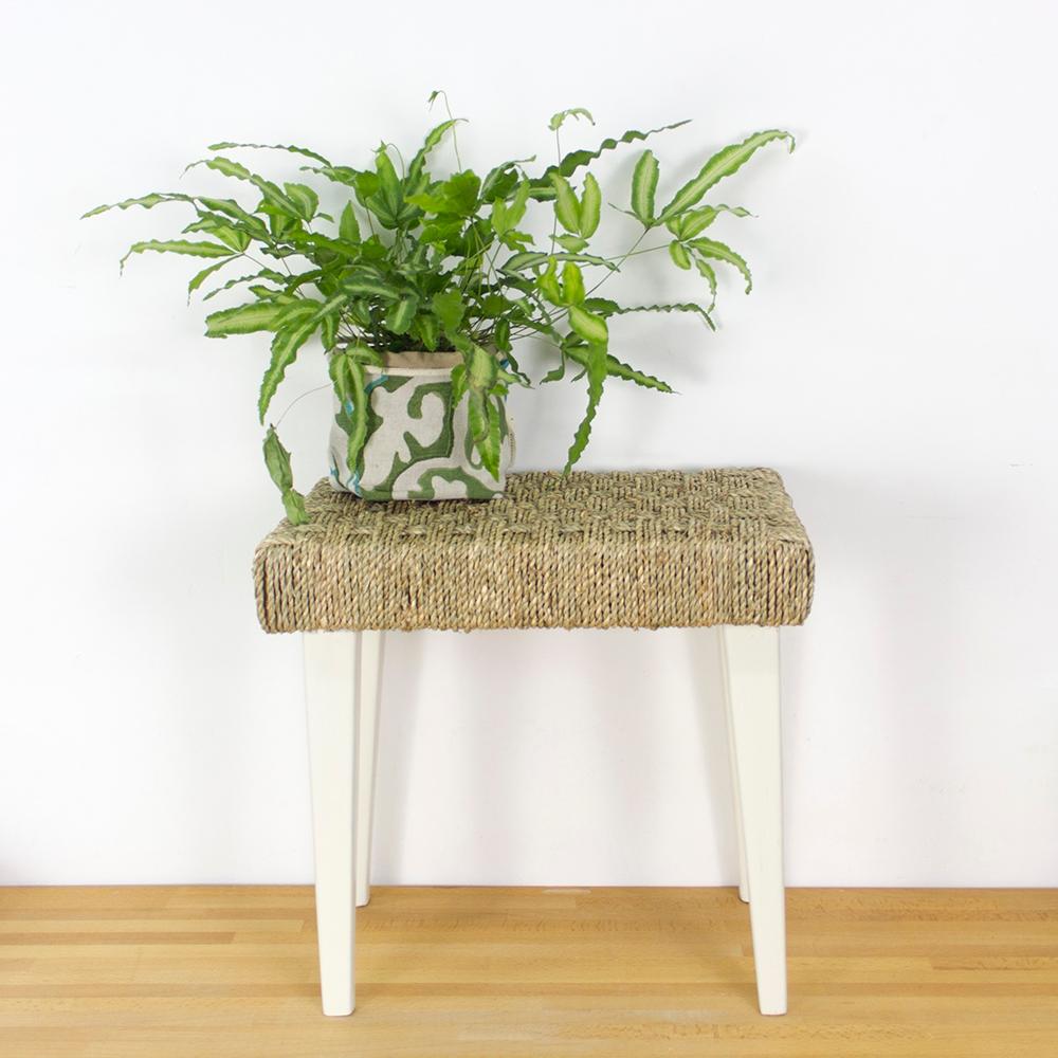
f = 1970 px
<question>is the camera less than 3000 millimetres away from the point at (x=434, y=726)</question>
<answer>Yes</answer>
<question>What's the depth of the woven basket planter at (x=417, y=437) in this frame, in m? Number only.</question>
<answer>1.661</answer>
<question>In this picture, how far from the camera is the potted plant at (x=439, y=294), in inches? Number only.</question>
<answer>64.4</answer>
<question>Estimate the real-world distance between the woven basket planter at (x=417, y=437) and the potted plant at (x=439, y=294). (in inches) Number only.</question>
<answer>4.8</answer>
